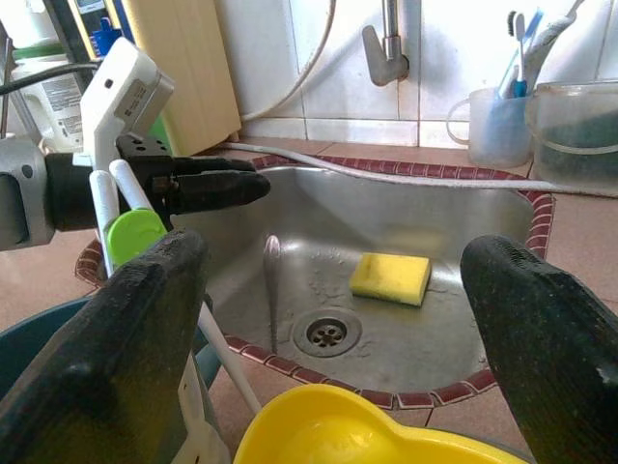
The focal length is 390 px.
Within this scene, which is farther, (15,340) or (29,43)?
(29,43)

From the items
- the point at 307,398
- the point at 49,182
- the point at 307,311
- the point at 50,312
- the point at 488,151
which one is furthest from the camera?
the point at 307,311

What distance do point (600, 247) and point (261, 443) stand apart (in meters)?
0.299

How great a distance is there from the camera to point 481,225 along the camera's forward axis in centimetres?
44.2

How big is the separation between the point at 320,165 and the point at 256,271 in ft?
0.619

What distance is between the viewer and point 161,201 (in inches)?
9.38

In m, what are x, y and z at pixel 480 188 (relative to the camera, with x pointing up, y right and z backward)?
(0.042, 0.186, -0.422)

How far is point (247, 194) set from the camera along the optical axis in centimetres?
27.8

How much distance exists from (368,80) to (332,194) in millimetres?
169

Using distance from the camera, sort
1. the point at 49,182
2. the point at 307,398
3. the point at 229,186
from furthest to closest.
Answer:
the point at 229,186 > the point at 49,182 > the point at 307,398

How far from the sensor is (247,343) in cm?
25.4

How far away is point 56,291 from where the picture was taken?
0.341 metres

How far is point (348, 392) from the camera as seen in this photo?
12.3 centimetres

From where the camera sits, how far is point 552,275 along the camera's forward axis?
0.232 ft

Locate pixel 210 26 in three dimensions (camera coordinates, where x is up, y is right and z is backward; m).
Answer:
(0.303, -0.152, -0.585)

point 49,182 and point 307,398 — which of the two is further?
point 49,182

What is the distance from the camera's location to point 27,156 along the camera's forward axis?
0.199 metres

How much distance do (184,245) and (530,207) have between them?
0.378m

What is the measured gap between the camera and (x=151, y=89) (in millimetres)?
200

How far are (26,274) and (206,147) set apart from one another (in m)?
0.306

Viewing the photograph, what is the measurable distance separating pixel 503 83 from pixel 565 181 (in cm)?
12.0

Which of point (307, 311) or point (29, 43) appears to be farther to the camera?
point (29, 43)

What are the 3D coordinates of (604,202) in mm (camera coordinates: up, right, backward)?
(22, 267, -349)
